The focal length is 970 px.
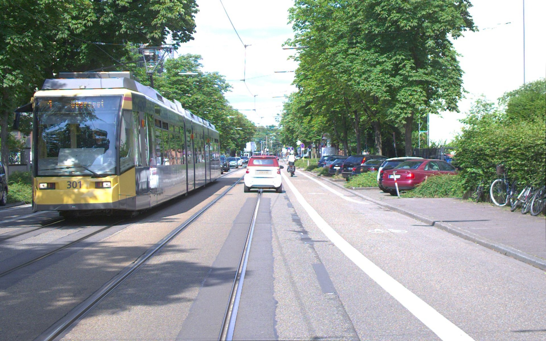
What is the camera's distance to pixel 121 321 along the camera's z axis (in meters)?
9.06

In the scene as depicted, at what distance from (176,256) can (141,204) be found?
23.2 feet

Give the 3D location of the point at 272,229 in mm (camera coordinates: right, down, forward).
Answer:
(26, 1269, 20053)

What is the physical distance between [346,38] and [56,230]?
32.6m

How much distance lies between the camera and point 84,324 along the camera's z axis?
9018mm

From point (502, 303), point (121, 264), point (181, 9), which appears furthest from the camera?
point (181, 9)

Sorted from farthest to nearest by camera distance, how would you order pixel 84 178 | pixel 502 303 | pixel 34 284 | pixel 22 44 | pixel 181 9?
pixel 181 9, pixel 22 44, pixel 84 178, pixel 34 284, pixel 502 303

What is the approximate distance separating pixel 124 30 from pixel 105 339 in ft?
127

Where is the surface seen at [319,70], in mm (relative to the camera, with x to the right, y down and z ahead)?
(3673, -7301, 74475)

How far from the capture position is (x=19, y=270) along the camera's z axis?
13.2m

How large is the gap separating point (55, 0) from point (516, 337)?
2931 centimetres

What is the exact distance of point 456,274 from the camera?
12573mm

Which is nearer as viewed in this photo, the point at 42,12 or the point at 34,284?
the point at 34,284

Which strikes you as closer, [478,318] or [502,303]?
[478,318]

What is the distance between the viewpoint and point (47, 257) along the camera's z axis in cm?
1499

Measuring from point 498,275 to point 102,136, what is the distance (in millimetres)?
12332

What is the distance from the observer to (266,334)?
843 centimetres

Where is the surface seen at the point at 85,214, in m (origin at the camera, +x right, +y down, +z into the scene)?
(-4.03, 1.02, 21.14)

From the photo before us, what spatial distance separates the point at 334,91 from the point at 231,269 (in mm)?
58586

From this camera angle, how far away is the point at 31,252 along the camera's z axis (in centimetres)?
1560

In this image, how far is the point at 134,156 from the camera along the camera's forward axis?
74.8 ft

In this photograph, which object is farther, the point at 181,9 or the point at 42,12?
the point at 181,9

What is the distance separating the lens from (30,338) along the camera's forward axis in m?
8.26
